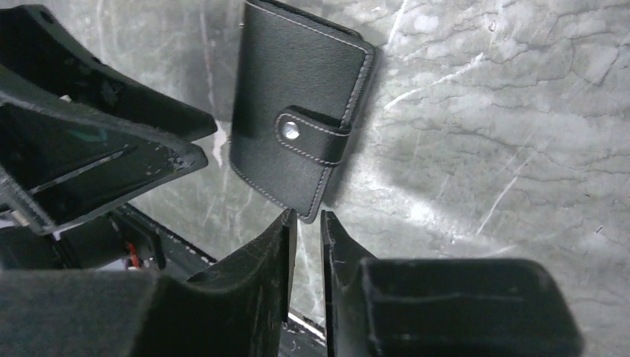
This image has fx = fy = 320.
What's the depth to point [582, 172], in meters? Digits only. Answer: 0.115
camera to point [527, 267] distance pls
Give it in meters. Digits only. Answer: 0.034
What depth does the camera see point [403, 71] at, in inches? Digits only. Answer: 5.6
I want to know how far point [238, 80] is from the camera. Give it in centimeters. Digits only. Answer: 18.7
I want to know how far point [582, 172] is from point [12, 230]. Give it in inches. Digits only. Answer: 19.2
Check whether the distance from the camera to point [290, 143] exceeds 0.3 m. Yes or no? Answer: no
